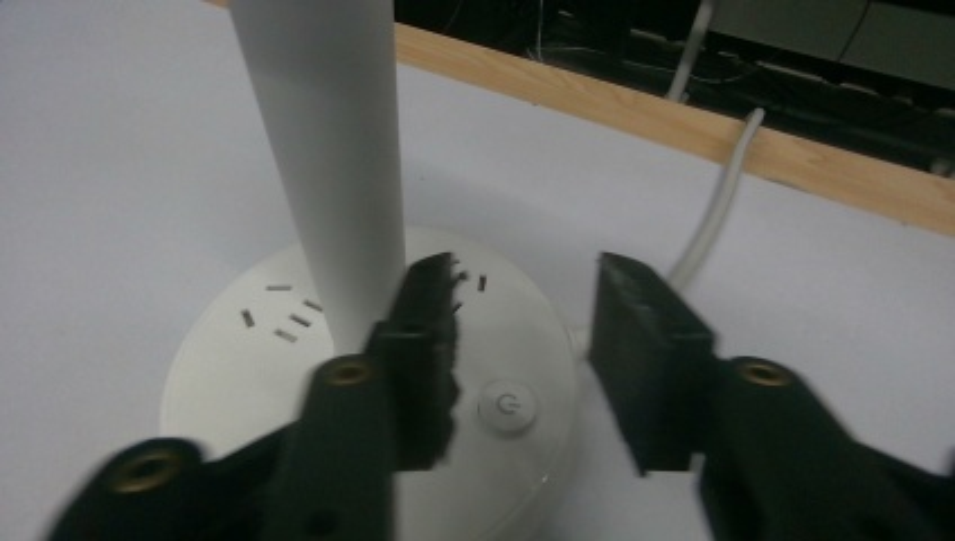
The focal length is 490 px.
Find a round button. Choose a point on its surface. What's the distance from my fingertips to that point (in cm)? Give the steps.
Where the fingertips would meet: at (515, 308), depth ≈ 11.2 cm
Round button: at (505, 404), depth ≈ 13.0 cm
Ahead = object depth - fingertip depth = 13.0 - 11.2 = 1.8 cm
Right of the fingertips ≈ -0.1 cm
Down from the fingertips ≈ 2.7 cm
Distance = sqrt(ahead^2 + right^2 + down^2) = sqrt(1.8^2 + (-0.1)^2 + 2.7^2) = 3.2 cm
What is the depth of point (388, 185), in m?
0.091
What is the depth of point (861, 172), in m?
0.301
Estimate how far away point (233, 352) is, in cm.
13.8
